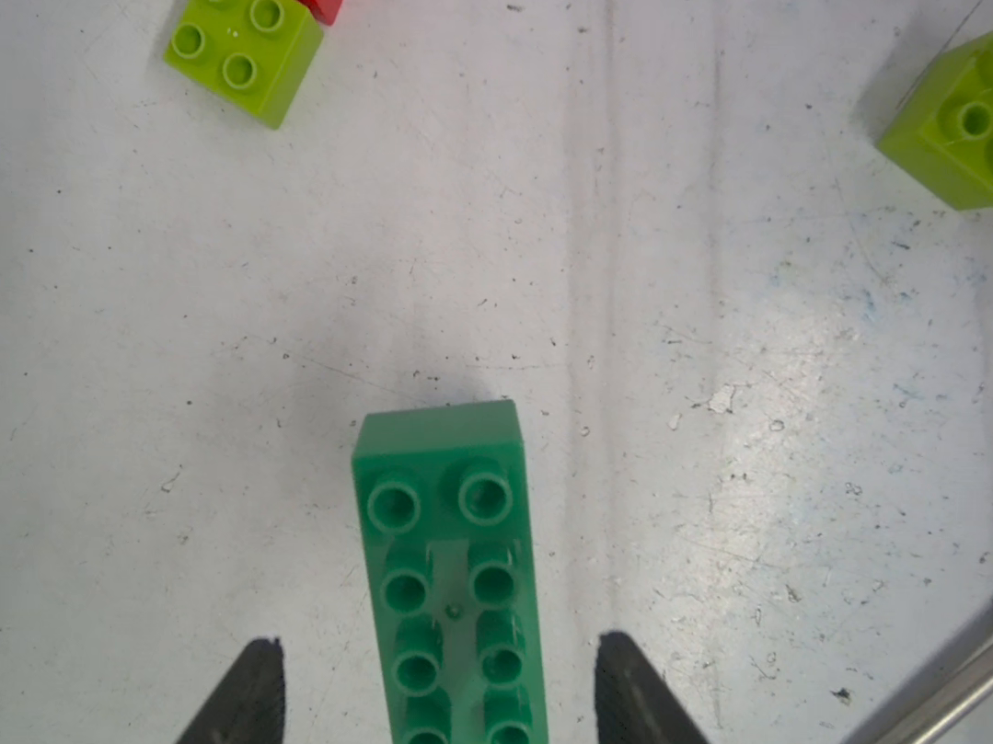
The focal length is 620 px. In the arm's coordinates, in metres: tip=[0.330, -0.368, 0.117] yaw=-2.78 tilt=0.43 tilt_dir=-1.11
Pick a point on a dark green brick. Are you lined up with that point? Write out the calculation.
Dark green brick: pixel (455, 587)
Where the gripper would land: (431, 589)
Offset right in the picture: about 0.004 m
Offset up in the picture: about 0.000 m
Picture right, in the arm's axes = (cos(yaw), sin(yaw)) = (cos(-2.78), sin(-2.78)) = (-0.935, -0.354)
Picture up, in the arm's axes = (-sin(yaw), cos(yaw)) = (0.354, -0.935)
Move = offset right * picture right + offset up * picture up = 0.004 * (-0.935, -0.354) + 0.000 * (0.354, -0.935) = (-0.004, -0.001) m
Target = tip + move = (0.330, -0.368) + (-0.004, -0.001) = (0.326, -0.369) m
Distance to move = sqrt((-0.004)^2 + (-0.001)^2) = 0.004 m
Lined up (within 0.02 m)? 0.004 < 0.02, so yes
